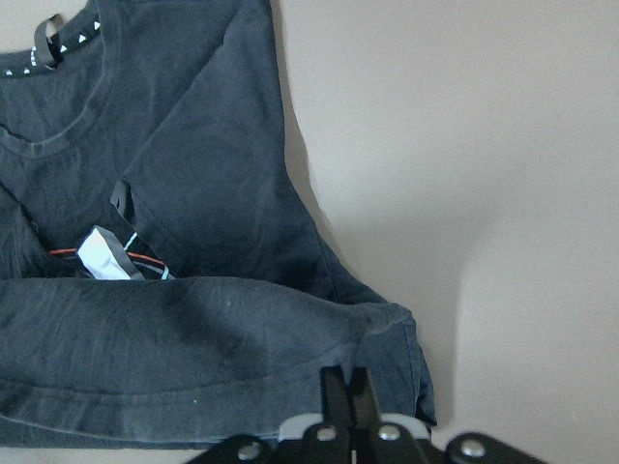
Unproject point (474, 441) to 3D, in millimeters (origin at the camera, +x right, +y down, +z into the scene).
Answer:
(37, 48, 101)

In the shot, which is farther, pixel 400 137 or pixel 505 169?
pixel 400 137

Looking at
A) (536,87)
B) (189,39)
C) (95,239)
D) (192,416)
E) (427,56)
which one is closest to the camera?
(192,416)

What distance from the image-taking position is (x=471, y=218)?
293 mm

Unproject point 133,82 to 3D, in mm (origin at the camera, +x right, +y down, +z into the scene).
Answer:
(-151, -126, 381)

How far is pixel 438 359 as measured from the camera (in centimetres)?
30.8

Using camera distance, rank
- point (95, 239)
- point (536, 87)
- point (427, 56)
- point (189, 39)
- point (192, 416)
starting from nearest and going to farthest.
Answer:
1. point (192, 416)
2. point (536, 87)
3. point (427, 56)
4. point (189, 39)
5. point (95, 239)

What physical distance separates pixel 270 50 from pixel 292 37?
0.020 m

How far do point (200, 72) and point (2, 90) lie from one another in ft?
0.760

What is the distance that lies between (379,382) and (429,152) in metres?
0.155

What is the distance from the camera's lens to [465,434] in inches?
4.06

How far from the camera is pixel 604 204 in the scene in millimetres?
268

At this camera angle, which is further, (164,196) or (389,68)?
(164,196)

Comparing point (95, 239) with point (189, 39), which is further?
point (95, 239)

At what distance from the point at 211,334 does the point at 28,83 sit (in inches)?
13.46

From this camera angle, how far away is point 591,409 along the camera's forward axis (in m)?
0.278

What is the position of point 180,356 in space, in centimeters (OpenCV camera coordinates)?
(-7.6, 7.4, 26.2)

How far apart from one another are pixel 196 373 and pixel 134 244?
0.188 meters

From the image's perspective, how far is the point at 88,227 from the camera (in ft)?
1.385

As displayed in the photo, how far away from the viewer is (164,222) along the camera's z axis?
37.7cm

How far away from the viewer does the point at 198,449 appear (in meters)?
0.258

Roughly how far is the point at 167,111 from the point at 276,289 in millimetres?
202

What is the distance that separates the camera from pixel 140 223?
0.384 meters
